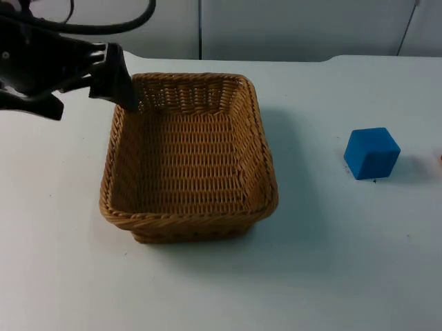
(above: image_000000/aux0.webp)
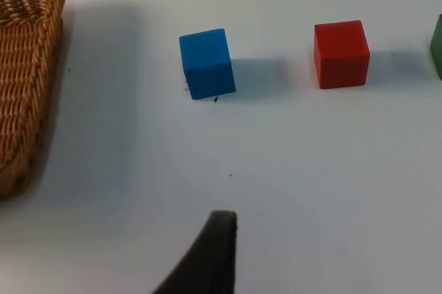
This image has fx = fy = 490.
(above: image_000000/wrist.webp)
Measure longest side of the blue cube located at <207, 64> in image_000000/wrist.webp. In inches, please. 2.7 inches.
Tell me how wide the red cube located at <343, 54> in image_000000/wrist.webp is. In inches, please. 2.2 inches.
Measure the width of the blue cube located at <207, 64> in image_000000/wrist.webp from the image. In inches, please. 1.9 inches.
